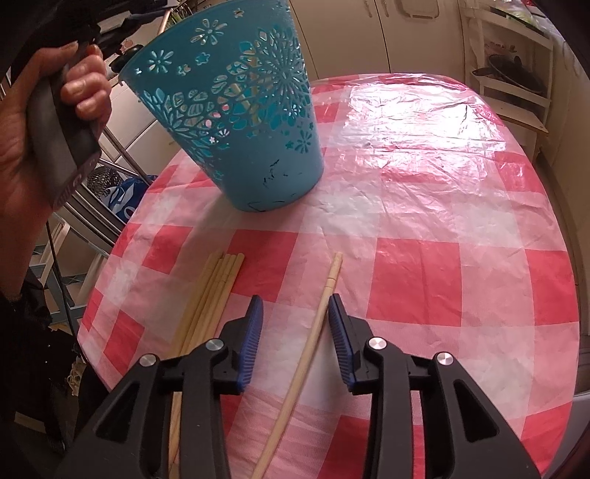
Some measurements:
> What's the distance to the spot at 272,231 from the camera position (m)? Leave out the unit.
0.175
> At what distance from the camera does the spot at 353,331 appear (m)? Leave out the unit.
0.087
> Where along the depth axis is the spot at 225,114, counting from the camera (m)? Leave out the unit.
0.110
